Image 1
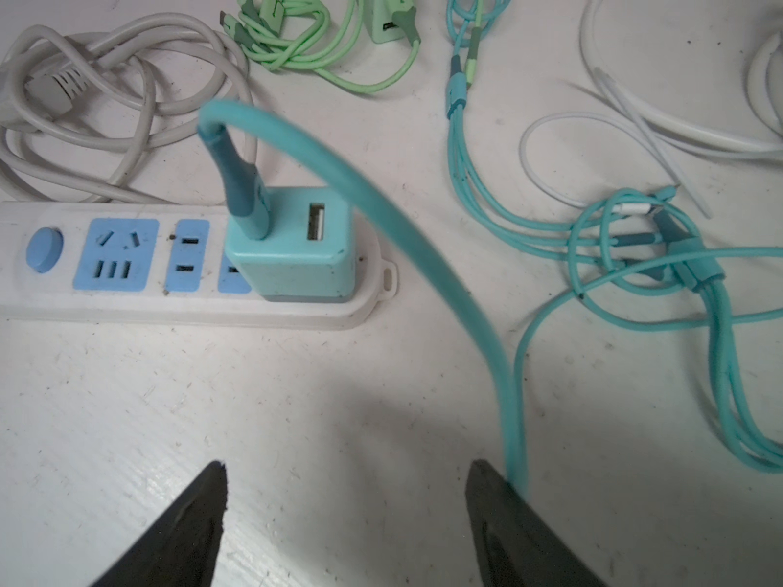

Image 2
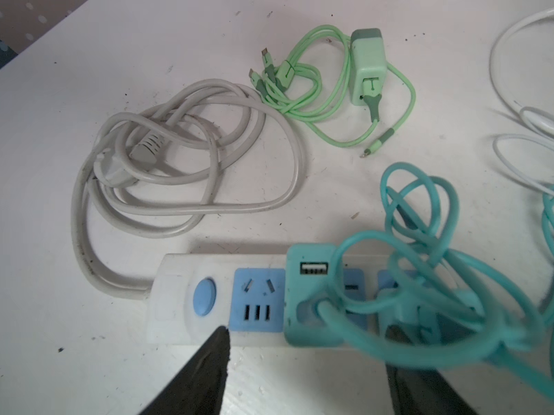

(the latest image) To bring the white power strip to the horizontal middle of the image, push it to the right.
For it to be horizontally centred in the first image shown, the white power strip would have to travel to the right.
